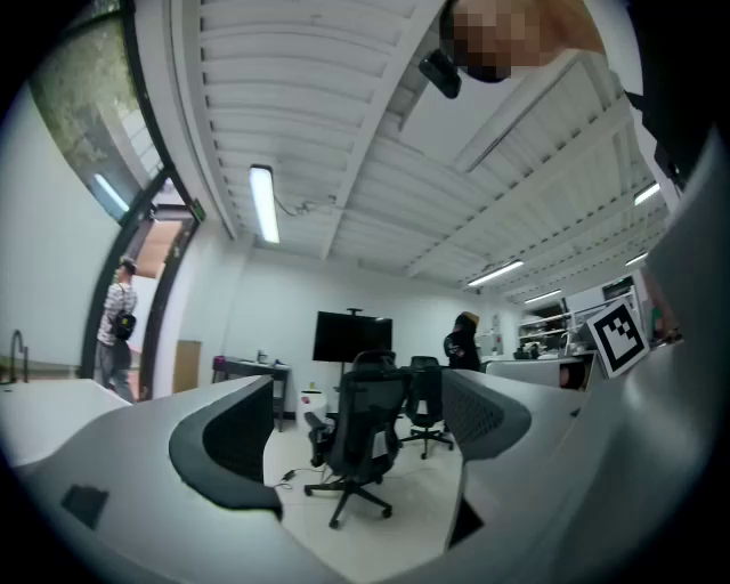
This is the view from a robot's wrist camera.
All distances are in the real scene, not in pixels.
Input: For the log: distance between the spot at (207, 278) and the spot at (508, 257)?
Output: 523.1 centimeters.
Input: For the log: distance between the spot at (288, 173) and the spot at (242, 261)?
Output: 163.3 centimeters.
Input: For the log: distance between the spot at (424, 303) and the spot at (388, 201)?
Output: 265.8 centimeters.
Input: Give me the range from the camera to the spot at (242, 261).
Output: 245.9 centimeters.
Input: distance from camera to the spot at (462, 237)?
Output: 226.0 centimeters.
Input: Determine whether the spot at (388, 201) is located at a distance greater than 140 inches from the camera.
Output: No.
